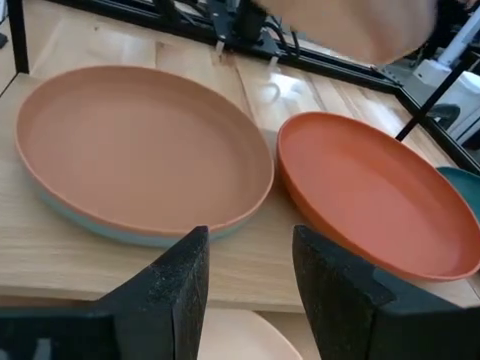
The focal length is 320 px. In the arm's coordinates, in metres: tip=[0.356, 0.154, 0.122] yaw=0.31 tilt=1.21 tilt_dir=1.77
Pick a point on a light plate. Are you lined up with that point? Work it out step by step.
Light plate: at (96, 222)
Spot straight below the gripper: (191, 344)
Error right in the picture: about -0.064 m
Error up in the picture: about 0.050 m
Picture right, in the arm's axes = (cos(yaw), sin(yaw)) = (cos(0.31), sin(0.31)) = (0.952, 0.305)
Picture up, in the arm's axes = (-sin(yaw), cos(yaw)) = (-0.305, 0.952)
Move = error right * picture right + error up * picture up = -0.064 * (0.952, 0.305) + 0.050 * (-0.305, 0.952) = (-0.076, 0.028) m
New position = tip + move = (0.356, 0.154) + (-0.076, 0.028) = (0.280, 0.182) m
Distance to move = sqrt((-0.076)^2 + 0.028^2) = 0.081 m
Lined up (within 0.02 m)? 0.081 >= 0.02, so no
